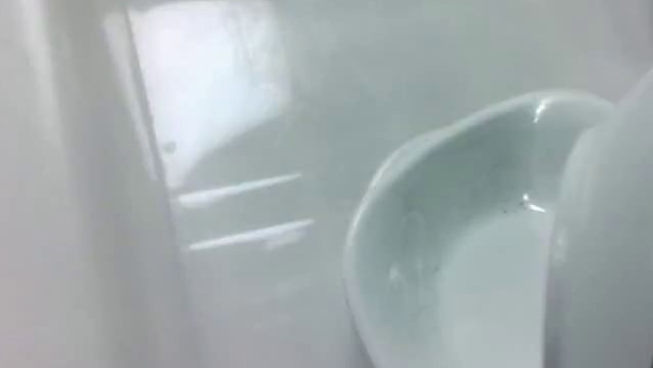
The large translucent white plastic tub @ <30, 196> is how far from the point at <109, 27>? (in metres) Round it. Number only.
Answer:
0.19
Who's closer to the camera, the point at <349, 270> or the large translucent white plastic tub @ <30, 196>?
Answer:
large translucent white plastic tub @ <30, 196>
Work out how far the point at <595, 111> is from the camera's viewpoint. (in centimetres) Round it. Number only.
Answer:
30
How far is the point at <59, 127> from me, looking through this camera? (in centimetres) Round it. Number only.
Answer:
20
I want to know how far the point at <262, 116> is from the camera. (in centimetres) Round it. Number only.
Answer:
35
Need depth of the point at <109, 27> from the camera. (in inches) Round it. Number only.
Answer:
14
